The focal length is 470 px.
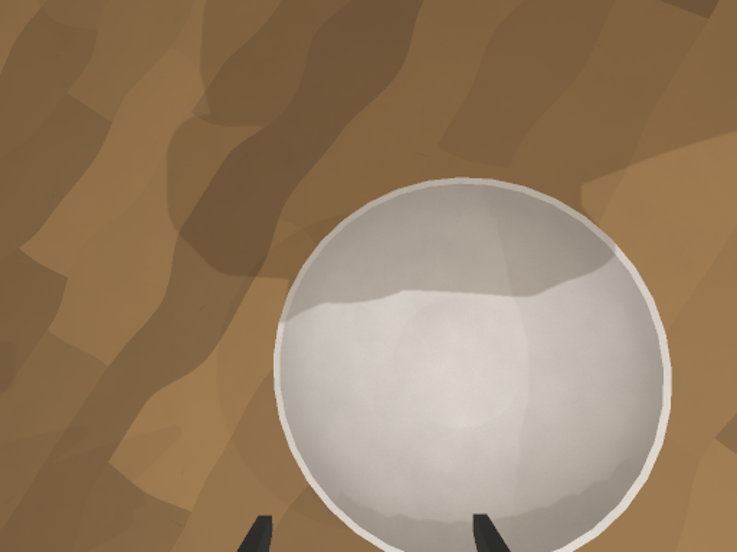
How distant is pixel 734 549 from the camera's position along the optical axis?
8.53 inches

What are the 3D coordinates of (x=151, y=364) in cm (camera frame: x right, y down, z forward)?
(-13.0, 5.3, 28.3)

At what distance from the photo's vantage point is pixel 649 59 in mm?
263

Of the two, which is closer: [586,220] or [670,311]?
[586,220]

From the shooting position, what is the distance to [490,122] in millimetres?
273

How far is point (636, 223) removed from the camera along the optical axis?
0.817ft

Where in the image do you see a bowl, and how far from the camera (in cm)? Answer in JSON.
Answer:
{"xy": [472, 370], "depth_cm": 24.7}

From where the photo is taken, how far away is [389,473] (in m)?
0.232

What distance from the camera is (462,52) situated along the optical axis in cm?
28.3

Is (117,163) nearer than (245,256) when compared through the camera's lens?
No

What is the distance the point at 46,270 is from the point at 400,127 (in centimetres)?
24.5

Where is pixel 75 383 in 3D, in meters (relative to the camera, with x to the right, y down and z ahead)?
(-0.179, 0.066, 0.289)

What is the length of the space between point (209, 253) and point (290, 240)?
0.052 meters

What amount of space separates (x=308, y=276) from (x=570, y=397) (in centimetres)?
14.0

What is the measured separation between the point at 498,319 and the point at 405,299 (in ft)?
0.166

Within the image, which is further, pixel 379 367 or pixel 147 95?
pixel 147 95

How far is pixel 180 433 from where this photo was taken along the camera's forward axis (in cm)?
27.2

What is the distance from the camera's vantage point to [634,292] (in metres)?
0.201
